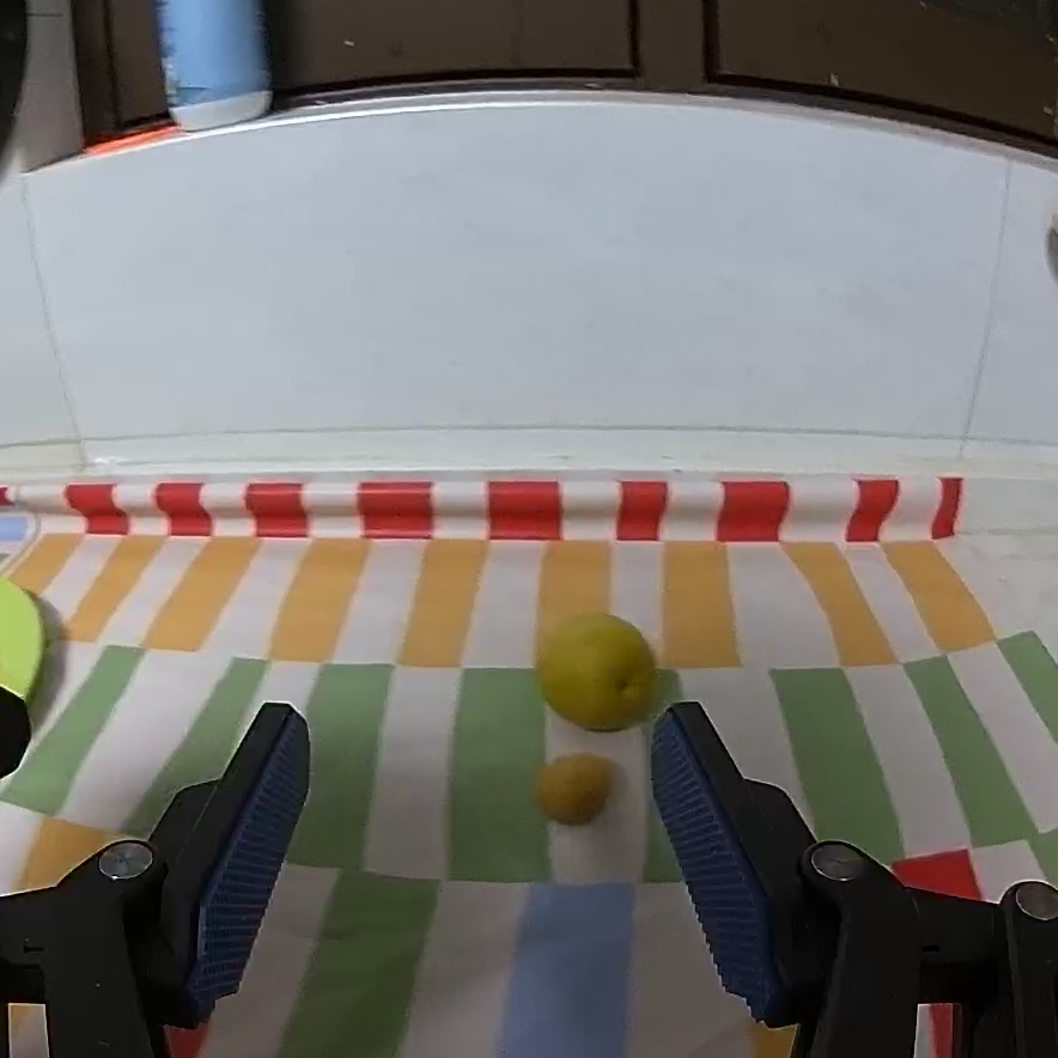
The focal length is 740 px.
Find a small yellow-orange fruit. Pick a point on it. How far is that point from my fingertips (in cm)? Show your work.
Where the fingertips would meet: pixel (485, 721), depth ≈ 12.9 cm
Small yellow-orange fruit: pixel (576, 786), depth ≈ 25.9 cm
Forward = object depth − fingertip depth = 25.9 − 12.9 = 13.0 cm
Right of the fingertips ≈ 3.5 cm
Down from the fingertips ≈ 6.3 cm
Total distance = √(forward² + right² + down²) = √(13.0² + 3.5² + 6.3²) = 14.9 cm
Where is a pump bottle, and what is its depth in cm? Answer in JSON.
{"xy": [214, 17], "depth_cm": 31.7}
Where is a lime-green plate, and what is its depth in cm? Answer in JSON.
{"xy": [23, 639], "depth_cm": 34.1}
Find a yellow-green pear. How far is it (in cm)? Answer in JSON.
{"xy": [597, 664], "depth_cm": 29.0}
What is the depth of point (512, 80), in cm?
38.1
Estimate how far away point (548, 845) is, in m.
0.259
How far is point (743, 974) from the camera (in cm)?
6.8
